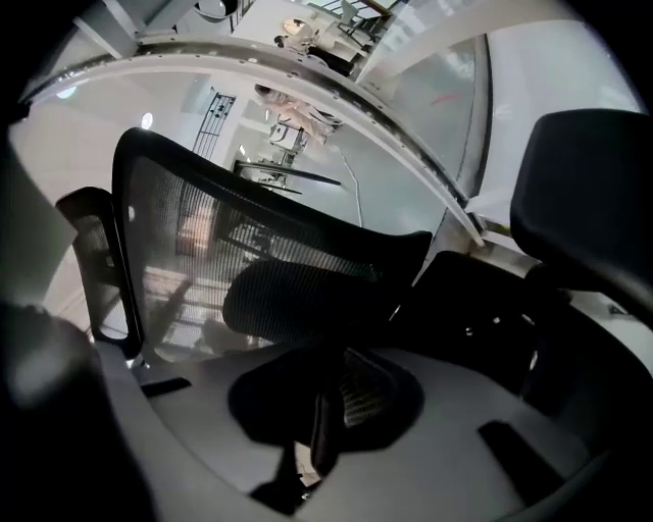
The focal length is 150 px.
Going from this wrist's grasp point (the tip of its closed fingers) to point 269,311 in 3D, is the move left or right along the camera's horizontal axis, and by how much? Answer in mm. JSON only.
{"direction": "left", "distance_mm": 79}

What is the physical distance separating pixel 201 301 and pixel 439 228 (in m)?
0.61

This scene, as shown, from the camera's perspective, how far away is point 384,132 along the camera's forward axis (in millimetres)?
186

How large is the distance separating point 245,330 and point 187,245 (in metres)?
0.16

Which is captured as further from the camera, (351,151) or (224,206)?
(351,151)

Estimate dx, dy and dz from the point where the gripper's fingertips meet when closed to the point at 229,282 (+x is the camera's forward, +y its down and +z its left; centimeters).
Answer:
(8.5, -2.6, 13.2)

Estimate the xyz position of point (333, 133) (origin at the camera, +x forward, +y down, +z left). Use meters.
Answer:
(1.652, -1.689, -0.048)

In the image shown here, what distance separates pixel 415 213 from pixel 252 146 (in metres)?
5.95

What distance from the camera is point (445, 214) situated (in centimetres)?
40.4

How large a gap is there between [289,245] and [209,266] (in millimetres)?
120

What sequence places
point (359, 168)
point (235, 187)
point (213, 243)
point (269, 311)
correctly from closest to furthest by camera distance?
point (235, 187) < point (213, 243) < point (269, 311) < point (359, 168)

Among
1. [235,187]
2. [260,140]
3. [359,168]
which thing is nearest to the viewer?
[235,187]

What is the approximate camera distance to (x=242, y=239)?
175 mm

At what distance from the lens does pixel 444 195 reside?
0.943 feet

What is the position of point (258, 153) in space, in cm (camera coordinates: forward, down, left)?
(431.7, -372.6, 239.2)

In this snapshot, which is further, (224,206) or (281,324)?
(281,324)

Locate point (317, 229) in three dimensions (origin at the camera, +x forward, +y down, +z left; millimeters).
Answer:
(171, -38, 13)

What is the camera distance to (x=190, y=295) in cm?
19.4

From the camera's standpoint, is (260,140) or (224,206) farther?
(260,140)

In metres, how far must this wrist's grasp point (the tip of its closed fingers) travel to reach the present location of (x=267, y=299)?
0.12

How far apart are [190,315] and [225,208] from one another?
7.81 inches

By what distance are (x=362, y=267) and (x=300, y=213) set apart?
106 mm

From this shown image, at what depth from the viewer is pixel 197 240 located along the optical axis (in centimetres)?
16.9

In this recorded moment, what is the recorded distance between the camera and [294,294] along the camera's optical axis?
0.20 m

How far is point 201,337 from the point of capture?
8.67 inches

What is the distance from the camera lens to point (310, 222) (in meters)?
0.17

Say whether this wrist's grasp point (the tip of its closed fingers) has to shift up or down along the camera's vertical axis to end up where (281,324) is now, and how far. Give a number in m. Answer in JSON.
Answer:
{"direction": "down", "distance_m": 0.041}
